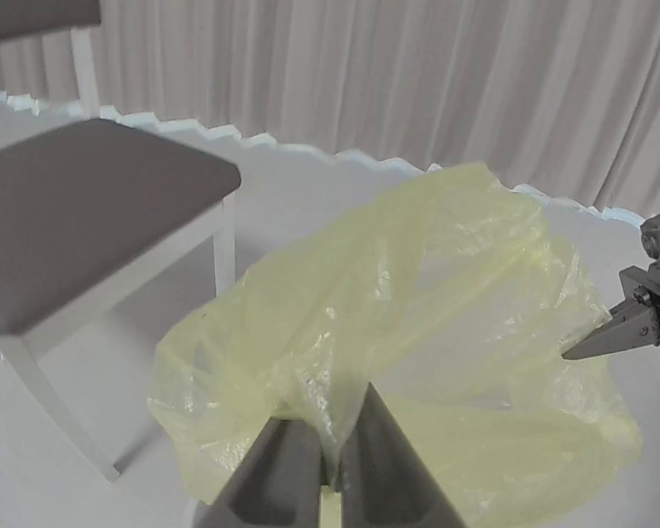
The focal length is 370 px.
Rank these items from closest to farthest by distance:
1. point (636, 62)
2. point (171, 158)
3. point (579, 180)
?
point (171, 158)
point (636, 62)
point (579, 180)

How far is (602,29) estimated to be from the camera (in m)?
1.026

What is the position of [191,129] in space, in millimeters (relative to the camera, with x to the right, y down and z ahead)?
(-648, -605, 1578)

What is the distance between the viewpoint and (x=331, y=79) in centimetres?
132.6

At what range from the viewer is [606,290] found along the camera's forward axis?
111.5cm

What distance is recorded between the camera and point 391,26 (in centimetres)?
118.1

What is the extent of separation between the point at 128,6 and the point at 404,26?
1.181 meters

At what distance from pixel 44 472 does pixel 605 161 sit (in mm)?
2015

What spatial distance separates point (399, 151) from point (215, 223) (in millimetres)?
1172

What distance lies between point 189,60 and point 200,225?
1270 millimetres

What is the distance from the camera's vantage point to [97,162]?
455 millimetres

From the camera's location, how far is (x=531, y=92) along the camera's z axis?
4.072ft

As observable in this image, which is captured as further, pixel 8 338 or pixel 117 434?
pixel 117 434

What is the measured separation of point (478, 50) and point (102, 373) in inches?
59.80

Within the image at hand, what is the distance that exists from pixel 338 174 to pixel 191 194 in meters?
1.064

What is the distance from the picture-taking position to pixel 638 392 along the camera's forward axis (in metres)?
0.810

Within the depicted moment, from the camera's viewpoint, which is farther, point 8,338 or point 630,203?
point 630,203

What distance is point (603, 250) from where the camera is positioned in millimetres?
1299

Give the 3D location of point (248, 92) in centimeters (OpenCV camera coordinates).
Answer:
(-33.4, -68.8, 138.0)

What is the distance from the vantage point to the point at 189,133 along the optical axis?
154.3 cm

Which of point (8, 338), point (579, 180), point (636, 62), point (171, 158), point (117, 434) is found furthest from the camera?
point (579, 180)

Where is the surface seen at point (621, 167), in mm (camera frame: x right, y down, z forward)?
(1261, -356, 1317)

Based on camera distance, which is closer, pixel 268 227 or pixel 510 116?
pixel 268 227
